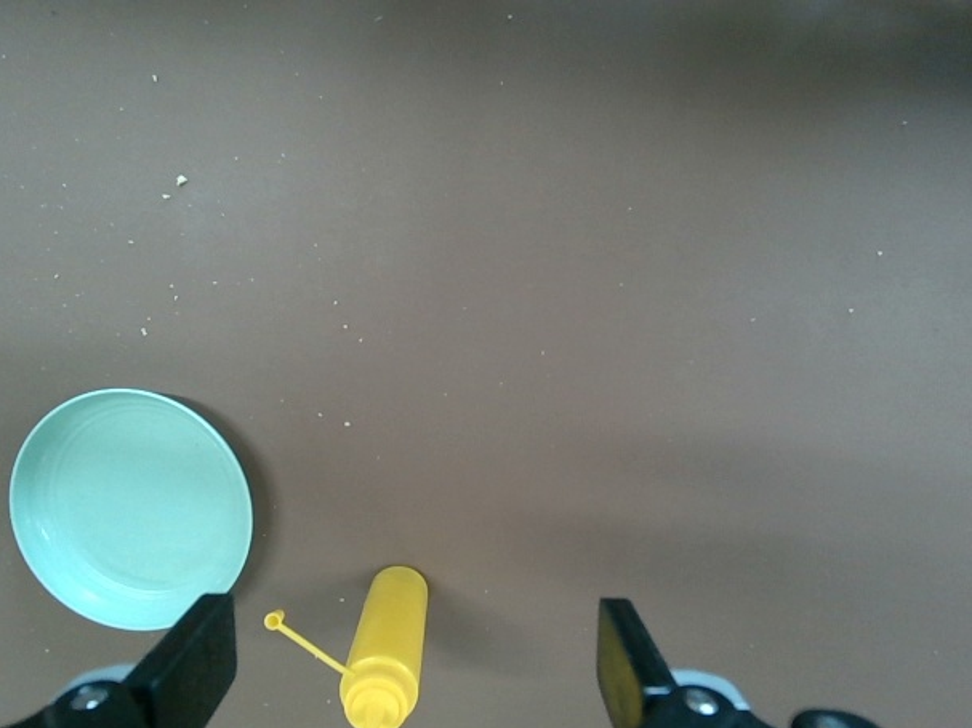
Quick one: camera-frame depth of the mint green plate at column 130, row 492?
508 mm
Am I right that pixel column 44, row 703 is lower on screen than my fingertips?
yes
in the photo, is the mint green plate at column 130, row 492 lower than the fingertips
no
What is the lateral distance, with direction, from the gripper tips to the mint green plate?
261 mm to the left
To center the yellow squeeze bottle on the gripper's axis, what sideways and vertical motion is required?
37 mm to the left and 140 mm down
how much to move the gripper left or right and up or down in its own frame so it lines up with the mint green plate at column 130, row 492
261 mm to the left and 67 mm down
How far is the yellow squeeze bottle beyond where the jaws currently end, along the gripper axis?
184 mm
